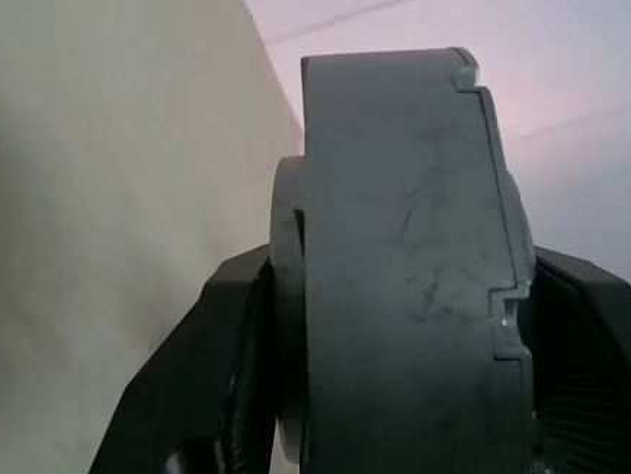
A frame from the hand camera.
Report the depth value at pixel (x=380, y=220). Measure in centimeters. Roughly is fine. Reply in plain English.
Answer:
Pixel (x=380, y=220) has a depth from the camera of 8 cm.
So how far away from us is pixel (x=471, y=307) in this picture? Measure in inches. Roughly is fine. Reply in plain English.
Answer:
Pixel (x=471, y=307) is at a depth of 3 in.
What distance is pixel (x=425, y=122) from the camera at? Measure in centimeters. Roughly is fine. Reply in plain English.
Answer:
The distance from the camera to pixel (x=425, y=122) is 9 cm.
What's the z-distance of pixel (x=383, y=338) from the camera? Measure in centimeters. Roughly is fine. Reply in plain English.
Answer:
In camera coordinates, pixel (x=383, y=338) has a depth of 7 cm.
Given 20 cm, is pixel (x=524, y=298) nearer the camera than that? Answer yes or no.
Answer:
Yes
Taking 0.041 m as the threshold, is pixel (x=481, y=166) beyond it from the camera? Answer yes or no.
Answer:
Yes
